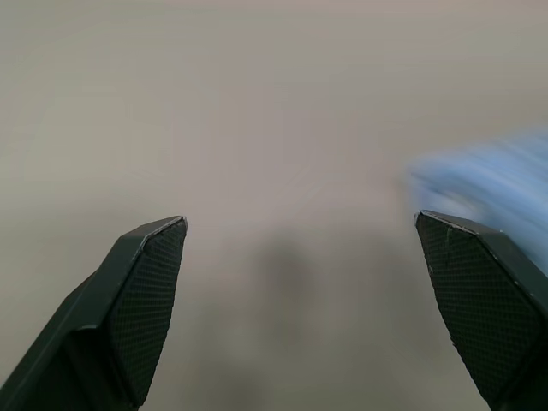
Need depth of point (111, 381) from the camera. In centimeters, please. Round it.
6 centimeters
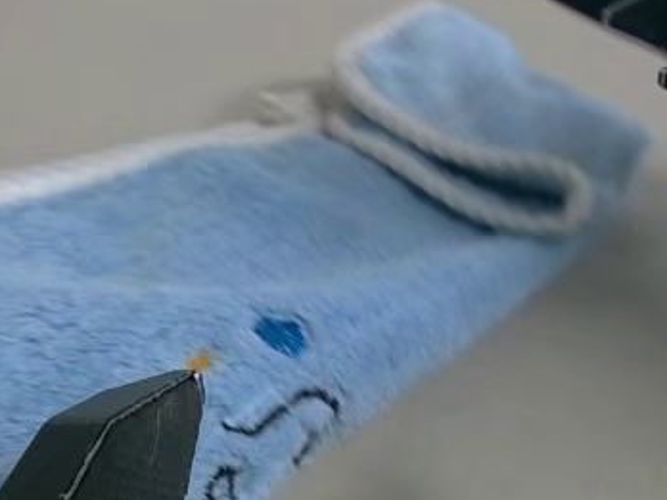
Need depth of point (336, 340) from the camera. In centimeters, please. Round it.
16 centimeters
